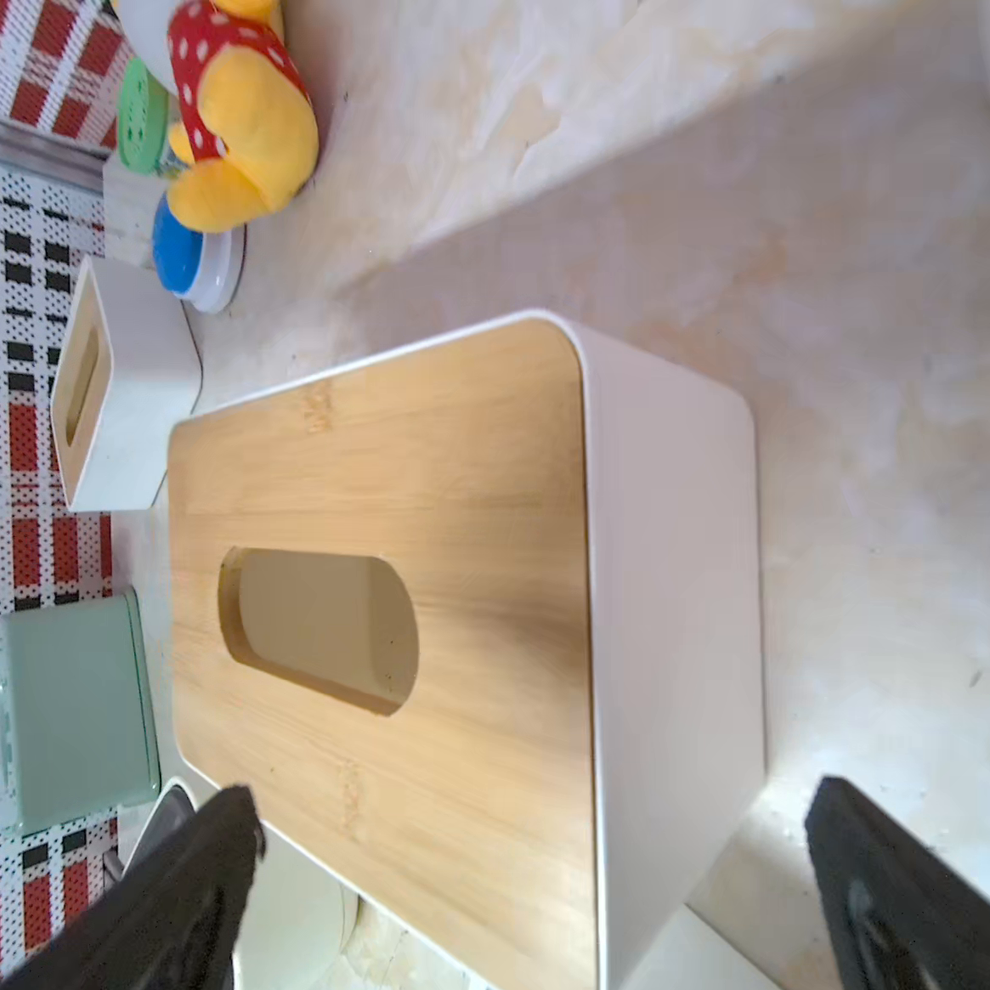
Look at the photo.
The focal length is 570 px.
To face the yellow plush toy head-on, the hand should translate 141 mm left and 115 mm up.
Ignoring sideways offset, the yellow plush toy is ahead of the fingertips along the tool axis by 270 mm.
